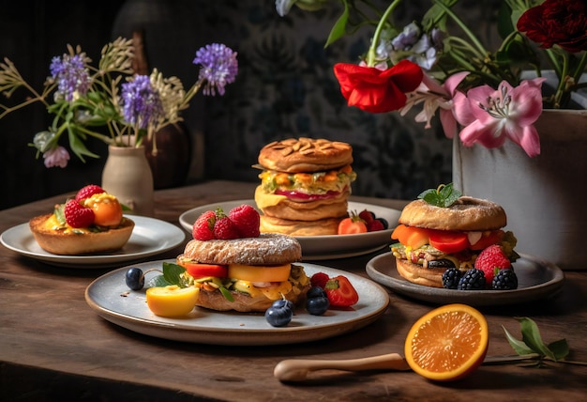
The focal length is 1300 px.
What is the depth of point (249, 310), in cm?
107.0
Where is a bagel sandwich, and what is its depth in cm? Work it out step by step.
Position in the image: (246, 271)
Edges: (176, 262), (305, 273)
Apparent size = √((305 - 176)² + (273 - 262)²) = 129 px
True size ≈ 10.6 cm
Depth = focal length · true size / apparent size = 1300 · 10.6 / 129 = 106.8 cm
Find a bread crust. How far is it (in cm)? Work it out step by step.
Position in the image: (246, 250)
Edges: (178, 256), (301, 249)
Apparent size = √((301 - 178)² + (256 - 249)²) = 123 px
True size ≈ 10.2 cm
Depth = focal length · true size / apparent size = 1300 · 10.2 / 123 = 107.8 cm
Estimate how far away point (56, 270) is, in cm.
125.1
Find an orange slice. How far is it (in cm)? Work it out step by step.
Position in the image: (447, 343)
Edges: (408, 363), (486, 320)
Apparent size = √((486 - 408)² + (363 - 320)²) = 89 px
True size ≈ 6.6 cm
Depth = focal length · true size / apparent size = 1300 · 6.6 / 89 = 96.4 cm
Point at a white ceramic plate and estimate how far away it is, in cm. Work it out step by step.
Position in the image: (232, 320)
Edges: (88, 303), (383, 312)
Apparent size = √((383 - 88)² + (312 - 303)²) = 295 px
True size ≈ 23.5 cm
Depth = focal length · true size / apparent size = 1300 · 23.5 / 295 = 103.6 cm
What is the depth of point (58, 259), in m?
1.226
